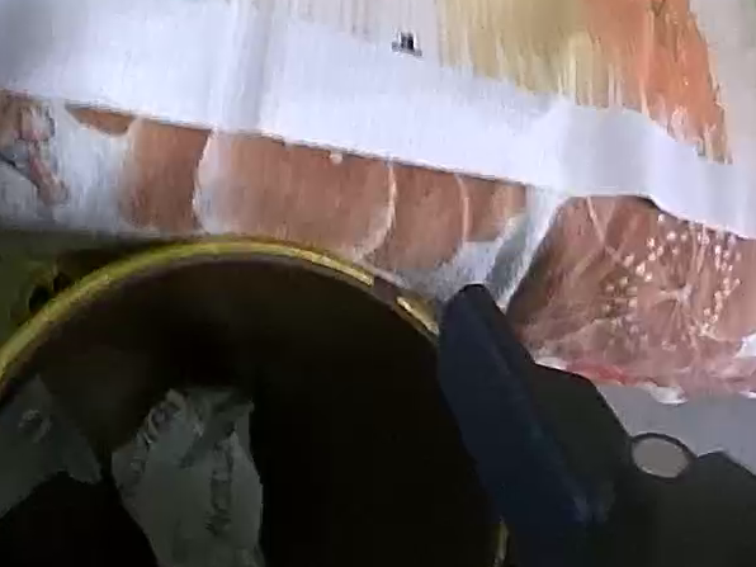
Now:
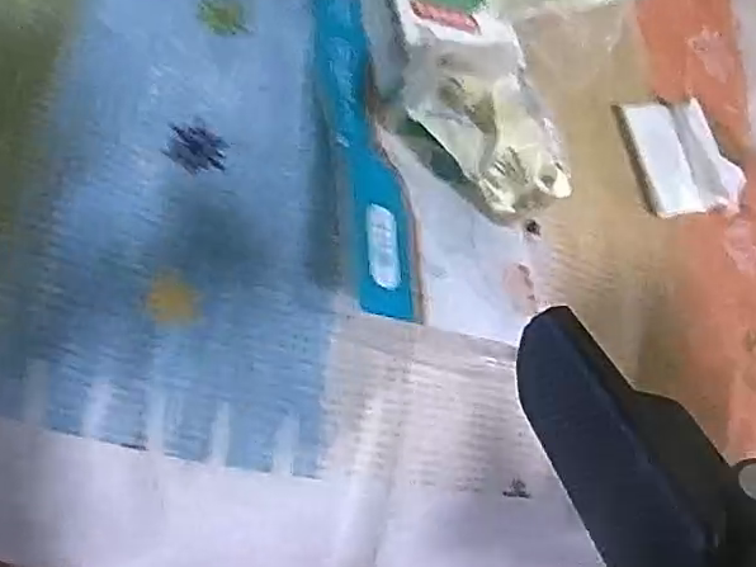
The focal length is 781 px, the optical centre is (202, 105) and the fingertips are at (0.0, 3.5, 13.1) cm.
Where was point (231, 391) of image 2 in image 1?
out of view
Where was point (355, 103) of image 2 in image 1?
out of view
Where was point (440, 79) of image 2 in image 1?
out of view
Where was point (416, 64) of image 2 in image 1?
out of view
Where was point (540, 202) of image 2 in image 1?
out of view
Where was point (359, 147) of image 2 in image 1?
out of view
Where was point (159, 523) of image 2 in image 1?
[42, 28]
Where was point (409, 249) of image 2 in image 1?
out of view
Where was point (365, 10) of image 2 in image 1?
out of view
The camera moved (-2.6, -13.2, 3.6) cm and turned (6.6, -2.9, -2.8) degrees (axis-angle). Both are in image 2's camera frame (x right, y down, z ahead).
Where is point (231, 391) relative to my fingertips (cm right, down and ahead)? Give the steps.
In image 1: out of view, so can't triangulate
Depth by eye ≈ 24.9 cm
Right of the camera ≈ 1.0 cm
Down from the camera ≈ 9.6 cm
Offset = (right, down, depth) - fingertips = (1.0, 9.6, 24.9) - (0.0, 3.5, 13.1) = (1.0, 6.1, 11.8) cm
Would closing now pinch that exact spot? no
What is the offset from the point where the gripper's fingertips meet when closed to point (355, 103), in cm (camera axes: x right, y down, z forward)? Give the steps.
In image 1: out of view, so can't triangulate
Depth by eye ≈ 31.0 cm
Right of the camera = (x - centre x) * depth / focal length = (355 - 202) * 31.0 / 781 = 6.1 cm
Down from the camera = (y - centre y) * depth / focal length = (103 - 105) * 31.0 / 781 = -0.1 cm
Offset = (right, down, depth) - fingertips = (6.1, -0.1, 31.0) - (0.0, 3.5, 13.1) = (6.1, -3.6, 17.9) cm
Would closing now pinch that exact spot? no
